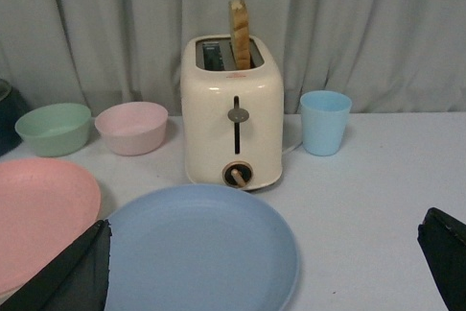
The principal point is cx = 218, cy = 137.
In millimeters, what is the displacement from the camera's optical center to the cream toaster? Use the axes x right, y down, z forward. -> (16, -36, 446)
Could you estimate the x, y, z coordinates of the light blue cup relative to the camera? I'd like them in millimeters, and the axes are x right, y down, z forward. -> (168, -54, 610)
